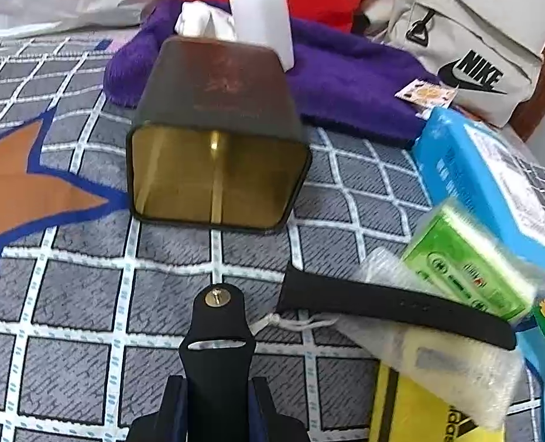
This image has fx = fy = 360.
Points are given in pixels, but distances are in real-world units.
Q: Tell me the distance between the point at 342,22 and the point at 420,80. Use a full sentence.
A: The actual distance between the point at 342,22 and the point at 420,80 is close to 124 millimeters.
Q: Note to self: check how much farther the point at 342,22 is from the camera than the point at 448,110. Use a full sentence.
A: Measured from the camera, the point at 342,22 sits behind the point at 448,110 by 156 millimeters.
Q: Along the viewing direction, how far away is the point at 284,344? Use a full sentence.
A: The distance between the lens and the point at 284,344 is 153 millimeters.
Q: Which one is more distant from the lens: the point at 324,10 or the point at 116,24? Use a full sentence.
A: Out of the point at 324,10 and the point at 116,24, the one further from the camera is the point at 324,10.
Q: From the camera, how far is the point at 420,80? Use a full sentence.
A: The camera's distance to the point at 420,80 comes out to 418 millimeters.
